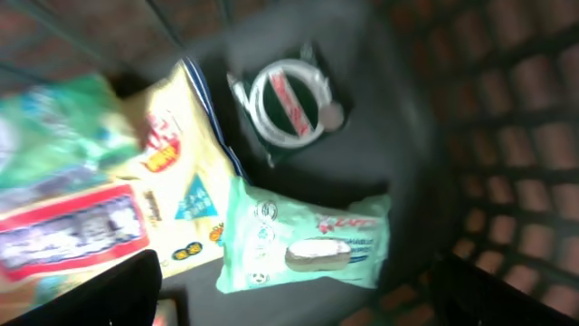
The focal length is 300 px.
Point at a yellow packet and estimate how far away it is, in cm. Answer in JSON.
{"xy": [185, 181], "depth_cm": 18.4}
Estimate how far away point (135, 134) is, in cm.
16.7
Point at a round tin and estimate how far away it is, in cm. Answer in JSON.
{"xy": [285, 100], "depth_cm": 19.6}
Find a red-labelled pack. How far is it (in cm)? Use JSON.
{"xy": [62, 230], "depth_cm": 16.3}
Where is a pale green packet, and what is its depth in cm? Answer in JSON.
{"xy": [308, 244], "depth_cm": 19.3}
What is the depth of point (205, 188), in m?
0.19
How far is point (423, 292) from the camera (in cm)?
21.4
